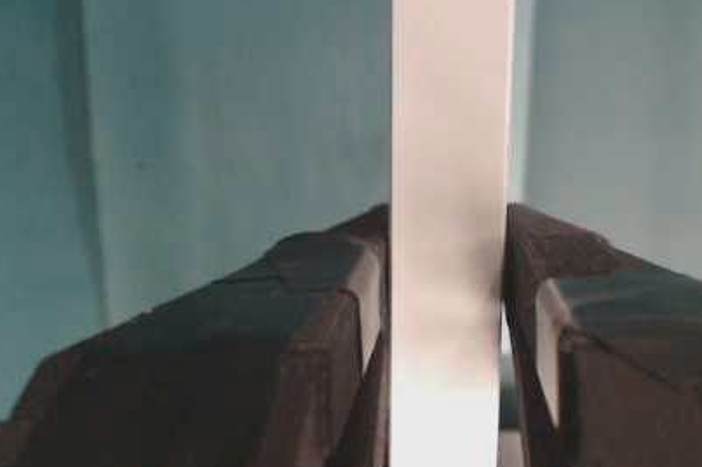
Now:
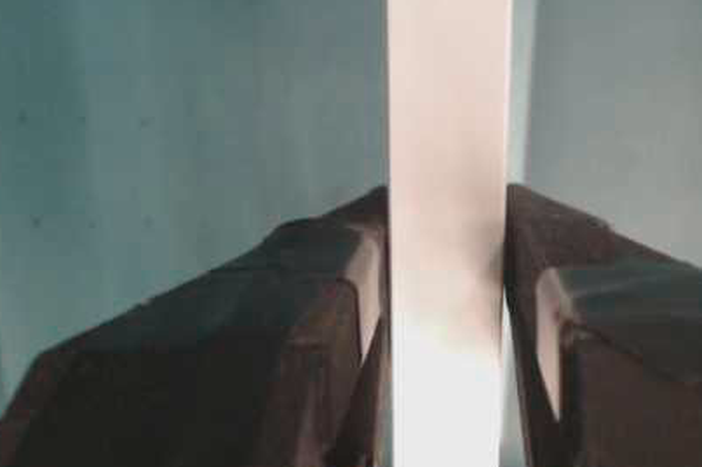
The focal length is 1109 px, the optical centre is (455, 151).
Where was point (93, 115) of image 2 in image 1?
[204, 114]
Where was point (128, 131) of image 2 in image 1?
[230, 126]
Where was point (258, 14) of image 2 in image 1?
[333, 34]
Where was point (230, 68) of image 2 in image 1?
[311, 76]
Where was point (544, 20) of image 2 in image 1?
[548, 33]
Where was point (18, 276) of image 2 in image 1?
[139, 245]
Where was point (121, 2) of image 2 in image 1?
[229, 25]
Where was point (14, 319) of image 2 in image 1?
[133, 283]
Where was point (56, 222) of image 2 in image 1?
[172, 199]
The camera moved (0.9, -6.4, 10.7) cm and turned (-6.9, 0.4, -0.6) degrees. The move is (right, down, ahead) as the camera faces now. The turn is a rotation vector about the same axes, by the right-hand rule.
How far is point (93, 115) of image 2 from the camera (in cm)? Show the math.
Same point in image 1: (204, 114)
Lens distortion: small
Without the rotation = (204, 114) rotated by (6.9, -0.4, 0.6) degrees = (194, -24)
Disparity in y = -24 - 115 = -139 px
Pixels from centre = -24 - 151 = -175 px
Depth = (focal length · move down - pixels from centre · move ahead) / disparity = (1109 · (-6.4) - (-175) · 10.7) / (-139) = (-7097.6 - (-1872.5)) / (-139) = -5225.1 / (-139) = 37.6 cm
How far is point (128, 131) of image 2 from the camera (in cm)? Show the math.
Same point in image 1: (230, 126)
Lens distortion: small
Without the rotation = (230, 126) rotated by (6.9, -0.4, 0.6) degrees = (221, -11)
Disparity in y = -11 - 131 = -142 px
Pixels from centre = -11 - 151 = -162 px
Depth = (focal length · move down - pixels from centre · move ahead) / disparity = (1109 · (-6.4) - (-162) · 10.7) / (-142) = (-7097.6 - (-1733.4)) / (-142) = -5364.2 / (-142) = 37.8 cm
